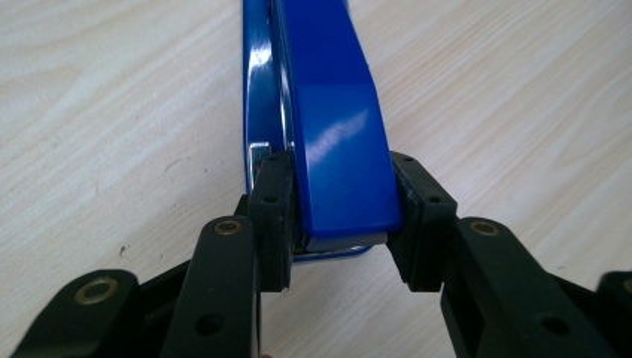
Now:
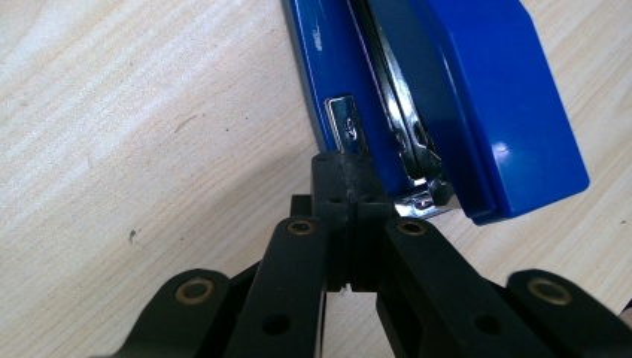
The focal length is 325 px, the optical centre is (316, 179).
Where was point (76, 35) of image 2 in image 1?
[99, 95]
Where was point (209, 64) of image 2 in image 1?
[196, 119]
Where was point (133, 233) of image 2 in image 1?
[123, 249]
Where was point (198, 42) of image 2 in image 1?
[190, 102]
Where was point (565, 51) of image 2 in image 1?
[504, 114]
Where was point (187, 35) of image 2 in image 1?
[181, 96]
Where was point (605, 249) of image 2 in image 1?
hidden
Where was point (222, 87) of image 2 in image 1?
[205, 136]
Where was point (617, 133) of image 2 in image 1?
[554, 186]
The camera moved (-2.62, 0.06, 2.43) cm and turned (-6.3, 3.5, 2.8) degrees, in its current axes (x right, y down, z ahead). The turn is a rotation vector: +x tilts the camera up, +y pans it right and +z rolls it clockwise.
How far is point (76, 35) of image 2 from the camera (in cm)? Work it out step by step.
Match in image 1: (99, 95)
Lens distortion: small
Corrected for the turn = (99, 95) rotated by (6.3, -3.5, -2.8) degrees = (56, 63)
Disparity in y = 63 - 35 = 28 px
Pixels from centre = 63 - 179 = -116 px
Depth = (focal length * move down - pixels from centre * move ahead) / disparity = (325 * 0.06 - (-116) * 2.43) / 28 = (19.5 - (-281.88)) / 28 = 301.38 / 28 = 10.8 cm
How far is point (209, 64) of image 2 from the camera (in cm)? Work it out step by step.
Match in image 1: (196, 119)
Lens distortion: small
Corrected for the turn = (196, 119) rotated by (6.3, -3.5, -2.8) degrees = (165, 86)
Disparity in x = 165 - 209 = -44 px
Pixels from centre = 165 - 316 = -151 px
Depth = (focal length * move right - pixels from centre * move ahead) / disparity = (325 * (-2.62) - (-151) * 2.43) / (-44) = (-851.5 - (-366.93)) / (-44) = -484.57 / (-44) = 11.0 cm
